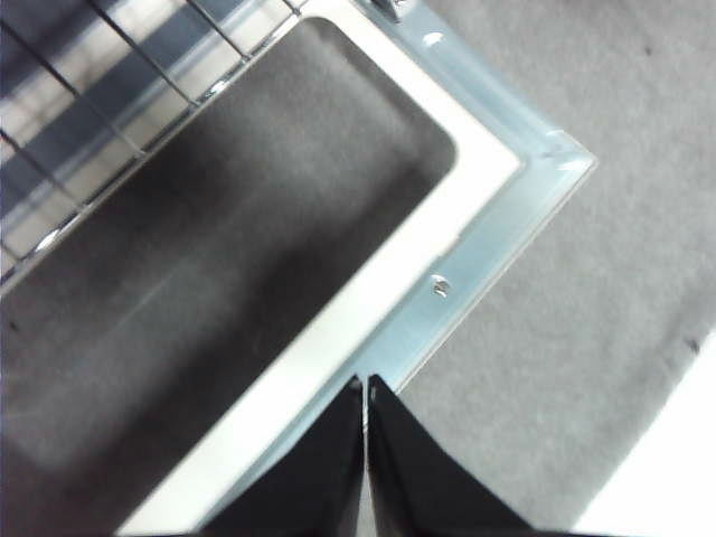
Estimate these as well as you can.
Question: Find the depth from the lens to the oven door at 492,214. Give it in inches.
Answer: That's 9in.

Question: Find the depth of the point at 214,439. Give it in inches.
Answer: That's 8in.

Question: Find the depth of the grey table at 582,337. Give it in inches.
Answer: That's 10in.

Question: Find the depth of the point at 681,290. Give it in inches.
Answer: That's 11in.

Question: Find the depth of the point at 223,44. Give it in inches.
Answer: That's 9in.

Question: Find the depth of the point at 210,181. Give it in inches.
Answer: That's 9in.

